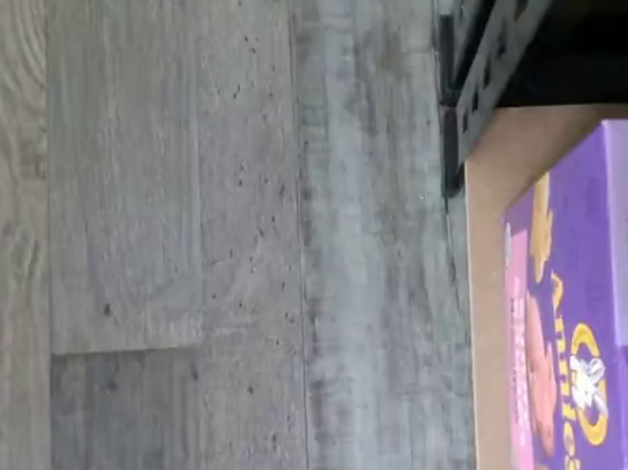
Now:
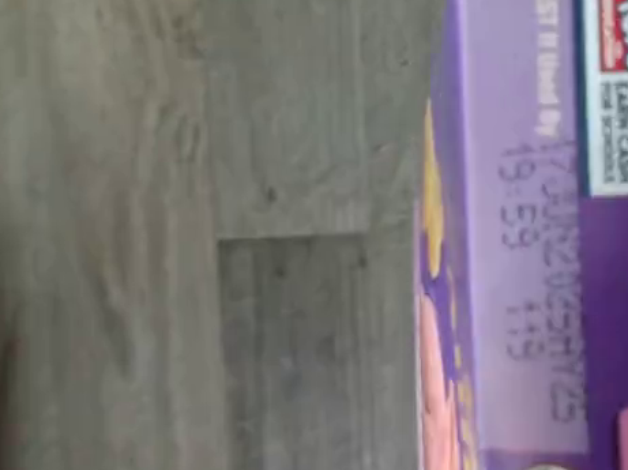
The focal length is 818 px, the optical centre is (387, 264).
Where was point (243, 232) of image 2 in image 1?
[77, 345]
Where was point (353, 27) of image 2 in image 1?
[192, 151]
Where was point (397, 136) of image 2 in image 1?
[231, 253]
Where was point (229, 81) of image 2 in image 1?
[70, 200]
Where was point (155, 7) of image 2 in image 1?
[3, 131]
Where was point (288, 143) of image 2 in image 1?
[125, 259]
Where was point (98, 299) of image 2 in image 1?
out of view
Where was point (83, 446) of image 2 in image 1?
out of view
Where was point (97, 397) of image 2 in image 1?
out of view
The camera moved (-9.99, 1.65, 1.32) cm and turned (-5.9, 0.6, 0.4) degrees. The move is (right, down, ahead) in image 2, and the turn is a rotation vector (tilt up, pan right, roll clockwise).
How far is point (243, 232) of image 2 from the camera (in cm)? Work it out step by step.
Match in image 1: (77, 345)
Lens distortion: small
Without the rotation = (77, 345) rotated by (5.9, -0.6, -0.4) degrees = (69, 263)
Shift in x = 69 - 243 = -174 px
Pixels from centre = 69 - 387 = -318 px
Depth = (focal length * move right - pixels from centre * move ahead) / shift = (818 * (-9.99) - (-318) * 1.32) / (-174) = (-8171.82 - (-419.76)) / (-174) = -7752.06 / (-174) = 44.6 cm
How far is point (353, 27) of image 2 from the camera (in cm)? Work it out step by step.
Match in image 1: (192, 151)
Lens distortion: small
Without the rotation = (192, 151) rotated by (5.9, -0.6, -0.4) degrees = (178, 65)
Shift in x = 178 - 353 = -175 px
Pixels from centre = 178 - 387 = -209 px
Depth = (focal length * move right - pixels from centre * move ahead) / shift = (818 * (-9.99) - (-209) * 1.32) / (-175) = (-8171.82 - (-275.88)) / (-175) = -7895.94 / (-175) = 45.1 cm
